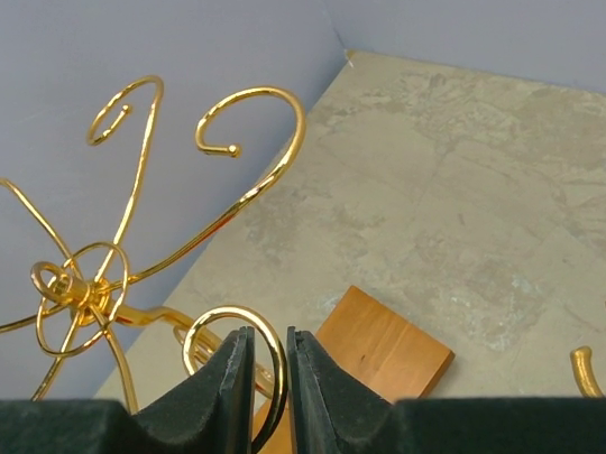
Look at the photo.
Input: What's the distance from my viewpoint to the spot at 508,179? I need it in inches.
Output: 19.8 in.
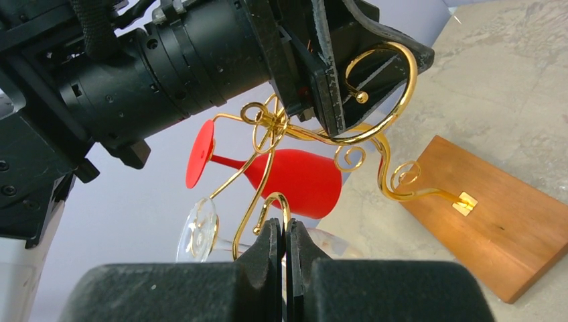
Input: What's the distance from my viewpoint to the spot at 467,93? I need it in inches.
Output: 18.4 in.
